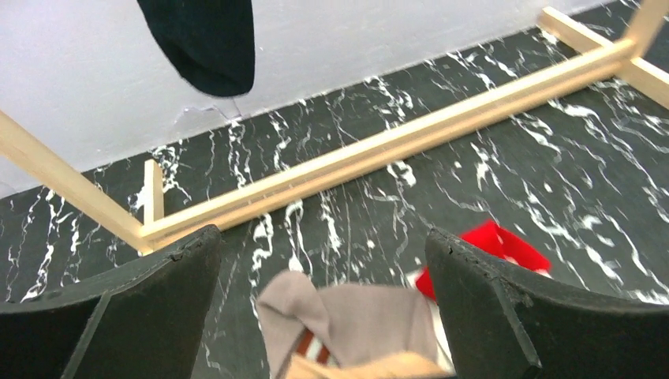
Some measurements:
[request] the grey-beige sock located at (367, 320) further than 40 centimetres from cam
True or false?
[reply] false
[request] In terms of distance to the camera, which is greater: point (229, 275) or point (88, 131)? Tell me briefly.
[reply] Point (88, 131) is more distant.
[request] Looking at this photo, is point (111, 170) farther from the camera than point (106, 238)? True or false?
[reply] true
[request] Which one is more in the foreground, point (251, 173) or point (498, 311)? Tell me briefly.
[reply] It's point (498, 311).
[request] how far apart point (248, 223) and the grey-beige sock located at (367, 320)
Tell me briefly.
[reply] I get 17.6 centimetres.
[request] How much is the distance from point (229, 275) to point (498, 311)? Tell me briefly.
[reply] My estimate is 31.4 centimetres.
